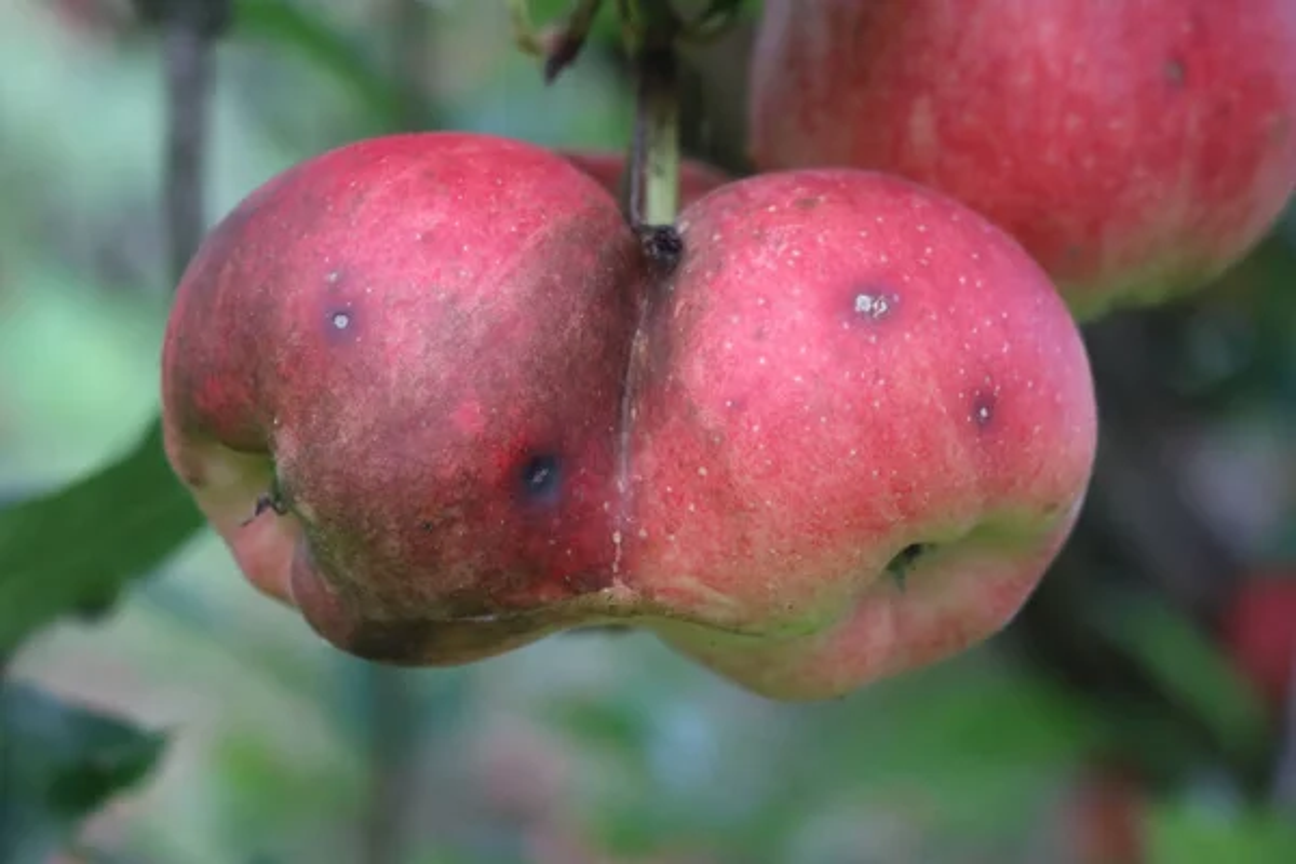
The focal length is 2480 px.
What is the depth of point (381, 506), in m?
0.269
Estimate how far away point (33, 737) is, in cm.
37.4
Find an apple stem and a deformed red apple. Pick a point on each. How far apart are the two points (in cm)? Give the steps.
Apple stem: at (655, 139), depth ≈ 30.2 cm
Deformed red apple: at (629, 411), depth ≈ 28.3 cm
Offset in the image plane ≈ 3.4 cm
Depth offset = 30.2 - 28.3 = 1.9 cm
Total distance = √(offset in the image plane² + depth offset²) = √(3.4² + 1.9²) = 3.9 cm
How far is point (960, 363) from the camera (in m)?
0.277
